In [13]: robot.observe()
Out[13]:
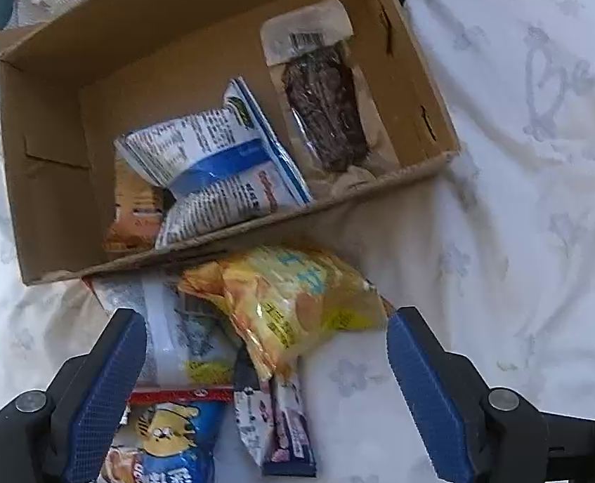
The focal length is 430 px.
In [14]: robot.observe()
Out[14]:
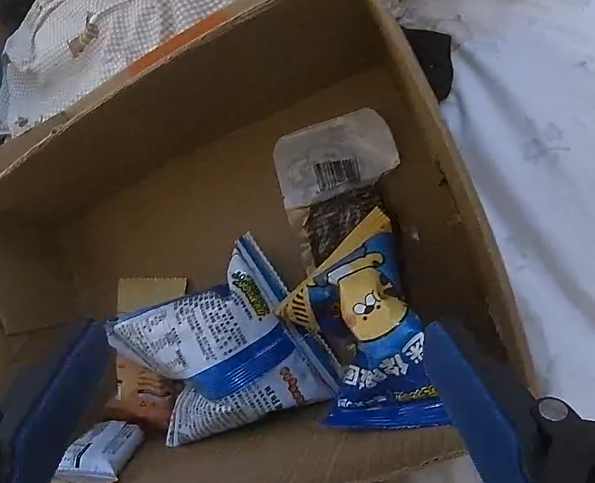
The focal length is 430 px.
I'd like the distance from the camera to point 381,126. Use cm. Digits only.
22.3
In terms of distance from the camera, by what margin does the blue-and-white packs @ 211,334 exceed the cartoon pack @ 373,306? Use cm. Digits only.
3.7
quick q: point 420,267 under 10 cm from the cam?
No
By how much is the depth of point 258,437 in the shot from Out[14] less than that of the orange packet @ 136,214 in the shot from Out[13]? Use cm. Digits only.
9.0
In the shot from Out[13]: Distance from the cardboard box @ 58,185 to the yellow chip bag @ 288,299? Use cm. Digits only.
22.2
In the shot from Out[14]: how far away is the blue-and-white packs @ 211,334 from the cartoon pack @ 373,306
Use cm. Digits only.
8.4
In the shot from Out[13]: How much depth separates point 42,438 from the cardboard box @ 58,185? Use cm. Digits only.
23.9
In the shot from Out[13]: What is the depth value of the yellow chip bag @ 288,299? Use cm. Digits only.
20.7
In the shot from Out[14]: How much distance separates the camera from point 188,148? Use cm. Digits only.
26.1
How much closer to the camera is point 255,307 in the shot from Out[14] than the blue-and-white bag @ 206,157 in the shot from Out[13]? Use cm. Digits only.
4.6
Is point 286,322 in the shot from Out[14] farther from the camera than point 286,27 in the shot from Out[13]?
No
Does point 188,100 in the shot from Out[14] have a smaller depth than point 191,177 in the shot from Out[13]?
Yes
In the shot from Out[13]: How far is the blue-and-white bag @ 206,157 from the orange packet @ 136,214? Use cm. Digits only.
8.2
